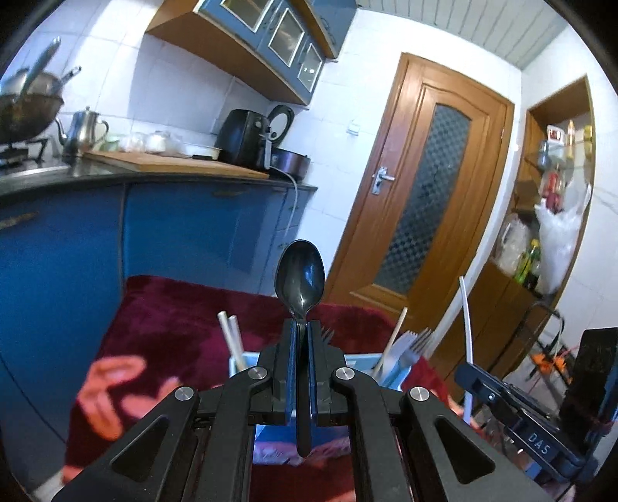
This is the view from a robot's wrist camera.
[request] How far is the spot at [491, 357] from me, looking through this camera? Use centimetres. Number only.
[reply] 79.5
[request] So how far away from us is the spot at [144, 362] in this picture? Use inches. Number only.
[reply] 9.3
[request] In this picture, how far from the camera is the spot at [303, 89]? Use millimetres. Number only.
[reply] 1151
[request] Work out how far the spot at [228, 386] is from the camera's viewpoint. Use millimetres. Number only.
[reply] 71
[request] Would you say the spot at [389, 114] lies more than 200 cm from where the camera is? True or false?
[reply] false
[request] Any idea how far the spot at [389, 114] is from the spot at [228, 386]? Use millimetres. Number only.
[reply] 1570
